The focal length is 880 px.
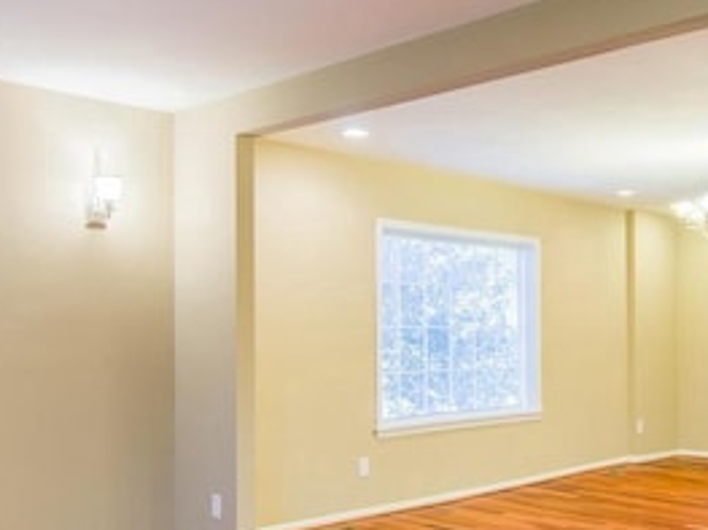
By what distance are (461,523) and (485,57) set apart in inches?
139

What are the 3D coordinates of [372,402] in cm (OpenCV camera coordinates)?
(15, 100, 639)

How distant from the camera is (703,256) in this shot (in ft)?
29.1

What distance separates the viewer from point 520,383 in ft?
24.9

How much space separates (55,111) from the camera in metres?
5.12

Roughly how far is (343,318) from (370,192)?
952 millimetres

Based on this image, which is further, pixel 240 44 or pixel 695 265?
pixel 695 265

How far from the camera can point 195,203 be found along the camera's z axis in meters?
5.36

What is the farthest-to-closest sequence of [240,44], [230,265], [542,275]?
[542,275] > [230,265] > [240,44]

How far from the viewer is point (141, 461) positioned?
527cm

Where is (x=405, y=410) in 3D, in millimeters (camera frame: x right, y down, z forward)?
(403, 1110, 6675)

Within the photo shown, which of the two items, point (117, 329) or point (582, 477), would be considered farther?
point (582, 477)

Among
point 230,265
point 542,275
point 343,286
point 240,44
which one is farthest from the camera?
point 542,275

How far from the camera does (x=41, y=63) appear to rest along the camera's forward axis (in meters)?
4.63

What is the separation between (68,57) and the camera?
178 inches

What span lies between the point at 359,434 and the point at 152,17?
337 cm

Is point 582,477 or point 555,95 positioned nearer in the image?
point 555,95

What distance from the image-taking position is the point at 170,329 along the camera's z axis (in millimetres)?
5430

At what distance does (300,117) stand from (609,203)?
14.6 feet

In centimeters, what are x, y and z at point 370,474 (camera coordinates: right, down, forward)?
(13, 152, 634)

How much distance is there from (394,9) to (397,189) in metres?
3.10

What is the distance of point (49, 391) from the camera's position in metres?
4.96

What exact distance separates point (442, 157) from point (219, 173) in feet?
6.00
